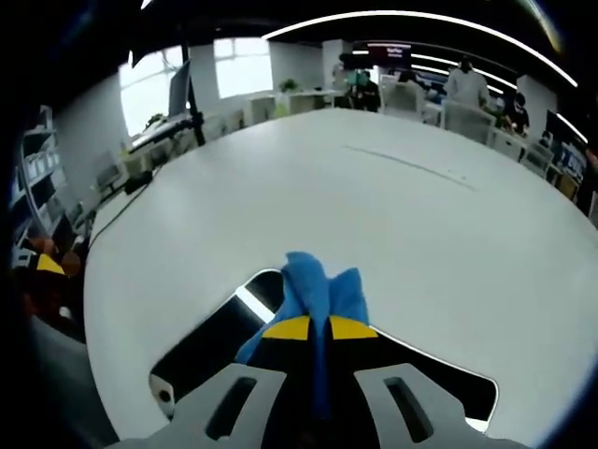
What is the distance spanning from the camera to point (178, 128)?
0.57m

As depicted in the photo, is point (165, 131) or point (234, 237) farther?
point (165, 131)

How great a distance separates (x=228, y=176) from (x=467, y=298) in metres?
0.38

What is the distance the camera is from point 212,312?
0.437ft

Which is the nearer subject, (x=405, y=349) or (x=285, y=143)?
(x=405, y=349)

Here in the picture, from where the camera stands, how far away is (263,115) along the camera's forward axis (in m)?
3.73

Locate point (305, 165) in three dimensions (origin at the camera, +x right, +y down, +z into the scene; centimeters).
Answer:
(-0.7, -11.3, 33.4)

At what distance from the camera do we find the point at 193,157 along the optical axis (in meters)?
0.46

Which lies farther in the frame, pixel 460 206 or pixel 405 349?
pixel 460 206

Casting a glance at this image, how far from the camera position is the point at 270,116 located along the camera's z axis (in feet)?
12.41

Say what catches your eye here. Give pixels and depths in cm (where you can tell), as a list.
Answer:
- table [393, 215]: 21.7 cm
- mirror [207, 350]
- cloth [317, 288]: 11.9 cm

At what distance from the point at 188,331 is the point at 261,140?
485 millimetres

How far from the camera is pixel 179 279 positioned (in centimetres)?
16.4

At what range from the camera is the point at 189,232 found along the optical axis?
218mm

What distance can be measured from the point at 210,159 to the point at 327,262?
1.337ft

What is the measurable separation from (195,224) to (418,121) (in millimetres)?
2009

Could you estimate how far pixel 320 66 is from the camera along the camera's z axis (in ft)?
15.01

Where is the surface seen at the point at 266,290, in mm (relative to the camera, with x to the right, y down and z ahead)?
(-33, 48, 149)
